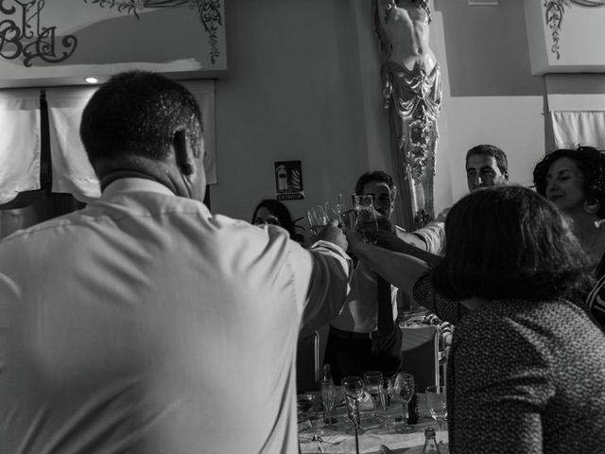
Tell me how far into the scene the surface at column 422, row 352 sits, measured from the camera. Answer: 3.96 m
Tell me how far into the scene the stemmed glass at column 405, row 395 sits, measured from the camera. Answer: 3.13 m
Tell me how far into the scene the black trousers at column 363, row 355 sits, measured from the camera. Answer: 4.16 m
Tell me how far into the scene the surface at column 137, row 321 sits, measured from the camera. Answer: 2.08 m
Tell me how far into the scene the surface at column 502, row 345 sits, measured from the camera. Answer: 2.21 m
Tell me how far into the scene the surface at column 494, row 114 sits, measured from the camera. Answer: 5.89 m
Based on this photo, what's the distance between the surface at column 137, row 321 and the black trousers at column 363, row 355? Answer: 2.22 m
